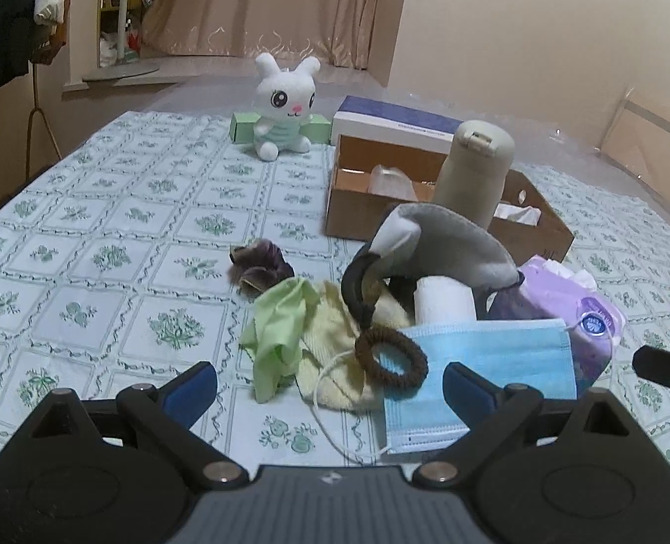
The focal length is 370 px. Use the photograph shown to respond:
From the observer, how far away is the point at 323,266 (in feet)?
1.308

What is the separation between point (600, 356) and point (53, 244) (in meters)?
0.585

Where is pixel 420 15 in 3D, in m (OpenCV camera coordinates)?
(0.346, -1.031, 1.190)

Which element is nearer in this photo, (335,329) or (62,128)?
(335,329)

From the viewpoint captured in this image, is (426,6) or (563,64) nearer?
(426,6)

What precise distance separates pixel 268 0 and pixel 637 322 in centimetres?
222.1

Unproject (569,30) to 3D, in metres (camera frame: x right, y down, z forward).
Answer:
(1.088, -1.120, 1.164)

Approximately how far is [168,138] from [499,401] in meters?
0.715

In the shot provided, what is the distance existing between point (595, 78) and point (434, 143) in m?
1.444

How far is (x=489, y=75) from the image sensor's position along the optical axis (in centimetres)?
133.9

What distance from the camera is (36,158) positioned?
1.204 m

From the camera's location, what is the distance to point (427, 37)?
4.104ft

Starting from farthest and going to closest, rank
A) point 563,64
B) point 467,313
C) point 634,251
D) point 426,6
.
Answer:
point 563,64 → point 426,6 → point 634,251 → point 467,313

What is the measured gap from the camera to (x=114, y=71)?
1.284 metres

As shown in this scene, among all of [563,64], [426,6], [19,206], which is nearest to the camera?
[19,206]

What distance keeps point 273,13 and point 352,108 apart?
153.8 centimetres

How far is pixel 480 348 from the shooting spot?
0.856ft

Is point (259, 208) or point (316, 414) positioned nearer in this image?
point (316, 414)

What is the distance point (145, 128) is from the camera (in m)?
0.654

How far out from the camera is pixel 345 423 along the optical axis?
25.2 centimetres

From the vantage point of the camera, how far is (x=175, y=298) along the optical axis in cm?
31.7

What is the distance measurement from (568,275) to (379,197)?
0.225m

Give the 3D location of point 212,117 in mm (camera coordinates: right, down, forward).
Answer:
(-277, -352, 753)
